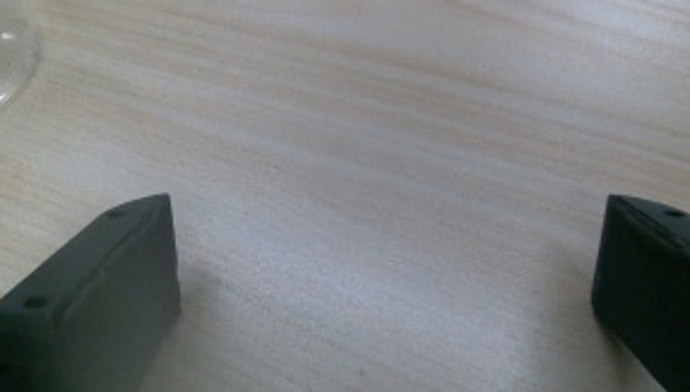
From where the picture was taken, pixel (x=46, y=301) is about 6.2 cm away.
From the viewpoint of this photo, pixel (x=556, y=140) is 13.2 cm away.
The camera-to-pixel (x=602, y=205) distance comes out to 12.4 cm.
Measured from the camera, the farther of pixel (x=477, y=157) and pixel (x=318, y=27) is pixel (x=318, y=27).
